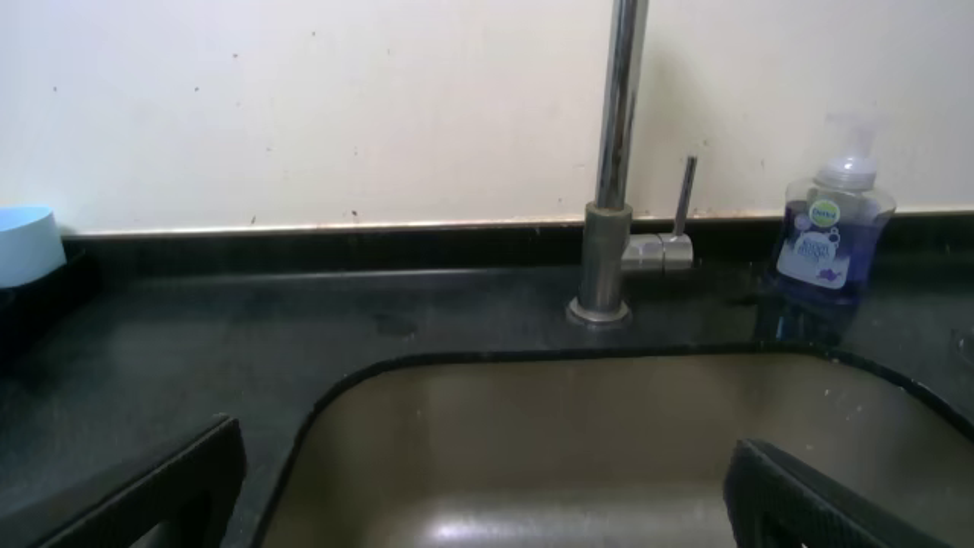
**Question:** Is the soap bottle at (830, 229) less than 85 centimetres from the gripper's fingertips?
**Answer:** yes

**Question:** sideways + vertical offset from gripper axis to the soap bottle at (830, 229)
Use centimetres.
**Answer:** 28 centimetres to the right, 8 centimetres down

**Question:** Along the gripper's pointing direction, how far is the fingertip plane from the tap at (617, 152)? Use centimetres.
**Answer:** ~29 centimetres

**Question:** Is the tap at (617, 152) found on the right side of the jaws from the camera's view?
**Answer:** yes

